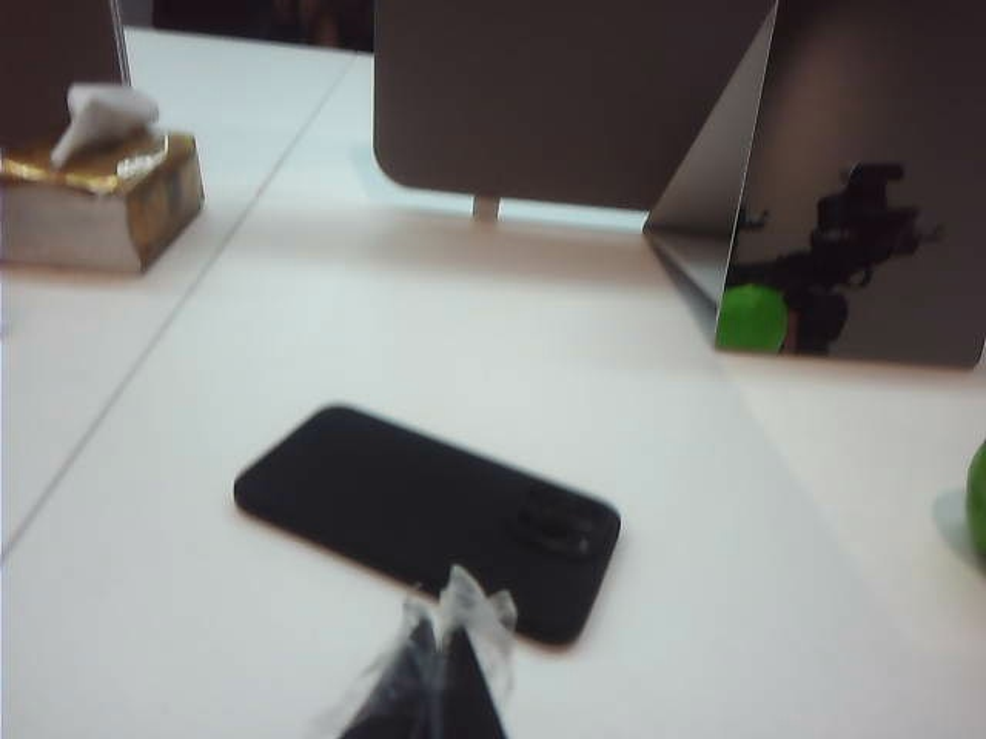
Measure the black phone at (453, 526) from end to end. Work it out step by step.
True size ~ 16.0 cm
Opposite edges: (265, 456), (600, 582)
Size in pixels = sqrt((600 - 265)**2 + (582 - 456)**2) = 358 px
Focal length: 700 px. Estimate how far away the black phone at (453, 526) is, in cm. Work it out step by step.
Depth = focal length * true size / size in pixels = 700 * 16.0 / 358 = 31.3 cm
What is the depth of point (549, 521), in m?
0.306
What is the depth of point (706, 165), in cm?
54.8
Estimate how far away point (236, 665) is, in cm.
24.5
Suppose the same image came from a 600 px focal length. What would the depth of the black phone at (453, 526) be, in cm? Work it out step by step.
Depth = focal length * true size / size in pixels = 600 * 16.0 / 358 = 26.8 cm
